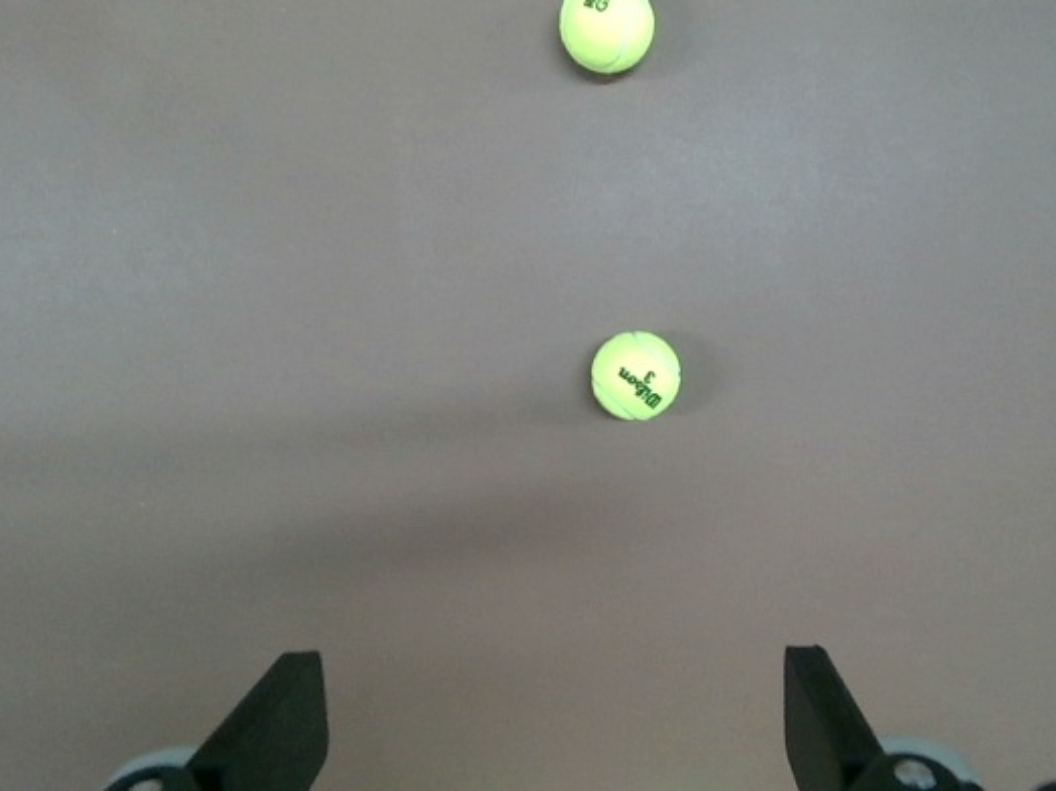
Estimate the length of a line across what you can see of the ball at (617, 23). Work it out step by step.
Actual size ≈ 6.6 cm
Edge pixels: (560, 23), (653, 23)
Size in the image = 653 − 560 = 93 px
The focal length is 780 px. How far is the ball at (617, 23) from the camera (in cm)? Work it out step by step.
Distance from the camera = focal length × actual size / size in the image = 780 × 6.6 / 93 = 55.4 cm
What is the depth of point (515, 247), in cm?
62.5
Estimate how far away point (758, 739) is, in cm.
68.4
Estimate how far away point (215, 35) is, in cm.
60.3
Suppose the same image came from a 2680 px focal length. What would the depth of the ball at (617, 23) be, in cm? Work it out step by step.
Distance from the camera = focal length × actual size / size in the image = 2680 × 6.6 / 93 = 190.2 cm
